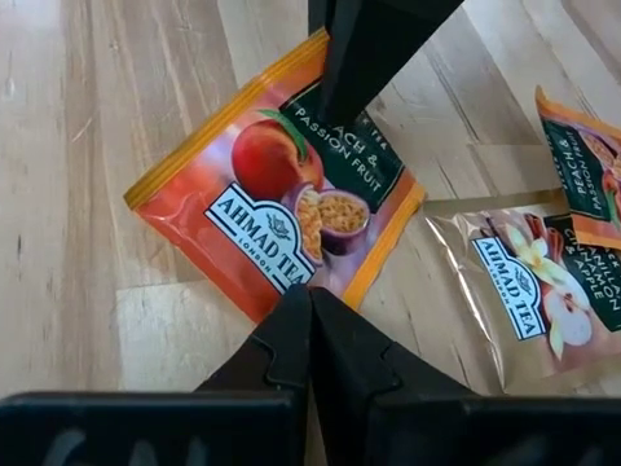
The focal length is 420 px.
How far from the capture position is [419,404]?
4.7 centimetres

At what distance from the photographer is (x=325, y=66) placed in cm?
12.1

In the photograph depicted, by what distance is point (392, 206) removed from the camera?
0.127 m

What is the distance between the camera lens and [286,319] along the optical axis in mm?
84

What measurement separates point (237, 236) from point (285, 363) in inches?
1.91

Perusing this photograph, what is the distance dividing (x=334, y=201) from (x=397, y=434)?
7.6 centimetres

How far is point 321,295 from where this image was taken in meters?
0.098

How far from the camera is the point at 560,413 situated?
1.46 inches

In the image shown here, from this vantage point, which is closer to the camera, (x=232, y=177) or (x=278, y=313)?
(x=278, y=313)

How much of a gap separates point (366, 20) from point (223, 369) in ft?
0.280

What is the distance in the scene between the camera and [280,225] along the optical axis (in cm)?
11.2

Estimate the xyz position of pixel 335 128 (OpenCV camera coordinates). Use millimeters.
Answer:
(7, -30, 124)

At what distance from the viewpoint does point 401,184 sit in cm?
13.0

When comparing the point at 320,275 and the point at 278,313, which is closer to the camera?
the point at 278,313

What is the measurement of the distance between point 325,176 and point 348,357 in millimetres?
62

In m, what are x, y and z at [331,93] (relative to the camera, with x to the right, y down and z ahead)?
(0.006, -0.039, 0.117)

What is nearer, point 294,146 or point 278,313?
point 278,313

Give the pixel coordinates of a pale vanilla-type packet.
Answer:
(525, 291)
